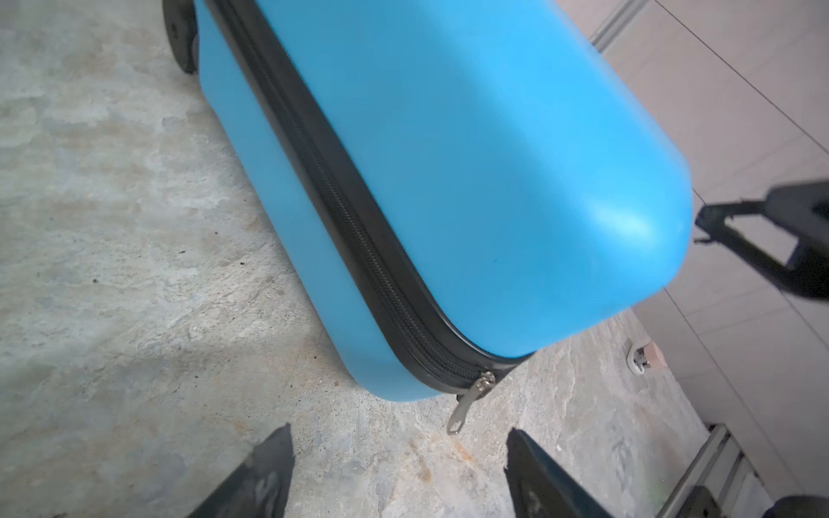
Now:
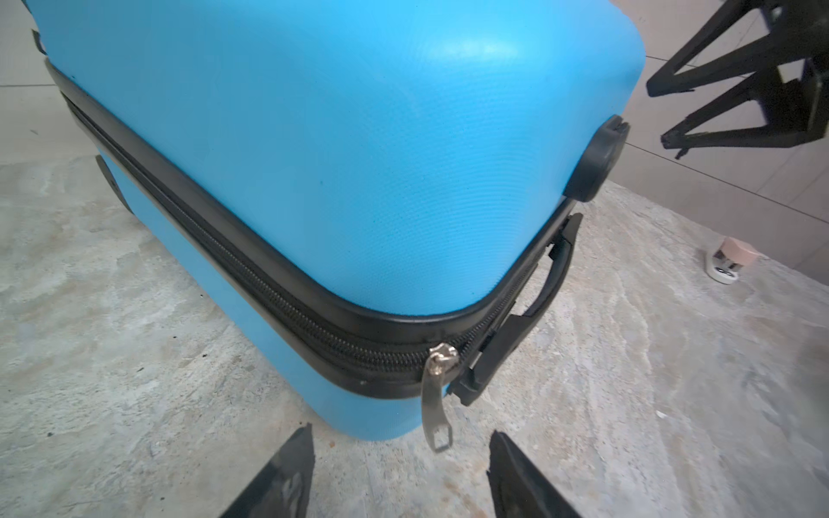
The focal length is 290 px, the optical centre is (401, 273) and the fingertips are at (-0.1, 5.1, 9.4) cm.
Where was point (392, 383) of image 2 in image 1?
[445, 382]
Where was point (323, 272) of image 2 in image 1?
[444, 302]
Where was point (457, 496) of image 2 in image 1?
[415, 454]
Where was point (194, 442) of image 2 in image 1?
[226, 339]
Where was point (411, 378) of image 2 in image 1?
[458, 384]
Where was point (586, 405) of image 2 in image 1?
[516, 423]
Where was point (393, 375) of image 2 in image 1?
[449, 378]
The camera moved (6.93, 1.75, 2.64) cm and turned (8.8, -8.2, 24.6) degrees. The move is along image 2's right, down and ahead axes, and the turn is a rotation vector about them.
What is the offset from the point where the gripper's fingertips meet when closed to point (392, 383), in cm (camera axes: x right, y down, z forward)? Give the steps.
Same point in image 1: (445, 382)
Lens distortion: small
Corrected for the turn = (445, 382) rotated by (-8.8, 8.2, -24.6) degrees = (549, 400)
Disparity in x = 549 − 392 = 157 px
Pixels from centre = 549 − 401 = 148 px
Depth = (focal length × move right − pixels from centre × move ahead) / disparity = (290 × 6.93 − 148 × 2.64) / 157 = (2009.7 − 390.72) / 157 = 1618.98 / 157 = 10.3 cm
Right of the camera ≈ -0.3 cm
Down from the camera ≈ 3.6 cm
Offset = (right, down, depth) − fingertips = (-0.3, 3.6, 10.3) − (-0.1, 5.1, 9.4) = (-0.2, -1.5, 0.9) cm
If I closed now, would that point be between the fingertips? maybe
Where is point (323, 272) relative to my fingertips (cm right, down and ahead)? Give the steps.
Same point in image 1: (444, 302)
Lens distortion: small
Corrected for the turn = (444, 302) rotated by (-8.8, 8.2, -24.6) degrees = (506, 317)
Disparity in x = 506 − 323 = 183 px
Pixels from centre = 506 − 401 = 105 px
Depth = (focal length × move right − pixels from centre × move ahead) / disparity = (290 × 6.93 − 105 × 2.64) / 183 = (2009.7 − 277.2) / 183 = 1732.5 / 183 = 9.5 cm
Right of the camera = (x − centre x) × depth / focal length = (323 − 401) × 9.5 / 290 = -2.6 cm
Down from the camera = (y − centre y) × depth / focal length = (272 − 273) × 9.5 / 290 = 0.0 cm
Offset = (right, down, depth) − fingertips = (-2.6, 0.0, 9.5) − (-0.1, 5.1, 9.4) = (-2.5, -5.1, 0.1) cm
If I closed now, would that point be between the fingertips? no
